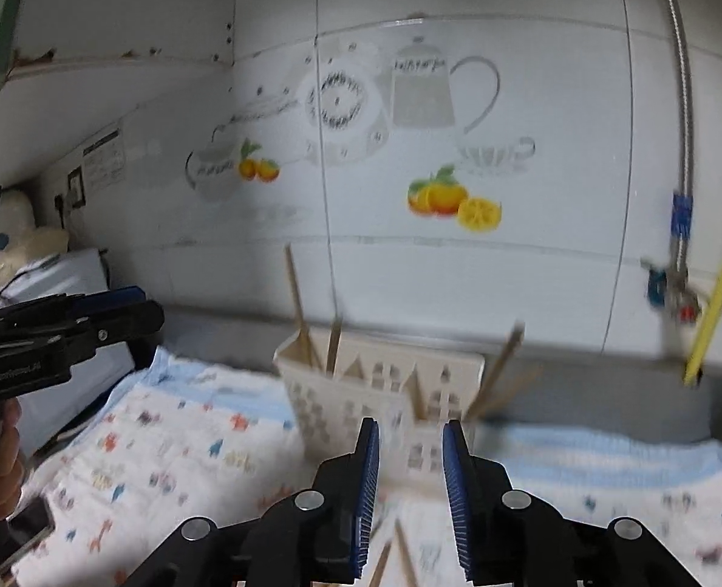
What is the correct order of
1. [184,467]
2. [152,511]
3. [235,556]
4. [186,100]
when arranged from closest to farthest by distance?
[235,556] < [152,511] < [184,467] < [186,100]

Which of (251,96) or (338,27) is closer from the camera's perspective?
(338,27)

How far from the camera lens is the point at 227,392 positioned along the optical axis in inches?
21.14

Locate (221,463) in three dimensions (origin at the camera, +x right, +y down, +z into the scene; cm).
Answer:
(-17.9, 20.4, 40.6)

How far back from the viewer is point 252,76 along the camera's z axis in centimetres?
40.3

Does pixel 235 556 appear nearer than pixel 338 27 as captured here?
Yes

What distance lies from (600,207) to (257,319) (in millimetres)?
454

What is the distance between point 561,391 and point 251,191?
0.456m

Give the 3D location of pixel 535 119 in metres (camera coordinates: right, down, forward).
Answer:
(0.163, -0.176, 0.308)

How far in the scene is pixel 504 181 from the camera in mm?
345

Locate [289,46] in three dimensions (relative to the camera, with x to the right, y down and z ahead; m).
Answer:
(-0.094, -0.297, 0.372)

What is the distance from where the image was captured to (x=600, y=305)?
1.133 feet

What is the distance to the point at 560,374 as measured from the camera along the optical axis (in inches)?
14.38

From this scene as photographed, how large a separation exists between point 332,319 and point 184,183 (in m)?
0.308

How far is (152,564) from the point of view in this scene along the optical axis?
5.1 centimetres

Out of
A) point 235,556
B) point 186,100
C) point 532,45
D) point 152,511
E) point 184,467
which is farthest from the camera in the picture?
point 186,100

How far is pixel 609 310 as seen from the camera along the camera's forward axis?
0.343m

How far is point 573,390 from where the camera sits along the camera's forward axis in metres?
0.365

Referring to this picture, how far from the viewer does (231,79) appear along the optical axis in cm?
41.5

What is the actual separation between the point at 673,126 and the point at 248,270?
55.0cm

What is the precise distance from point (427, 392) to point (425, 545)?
0.497 feet

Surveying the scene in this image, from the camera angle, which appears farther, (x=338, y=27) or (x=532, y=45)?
(x=338, y=27)

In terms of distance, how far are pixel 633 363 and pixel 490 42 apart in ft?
1.238
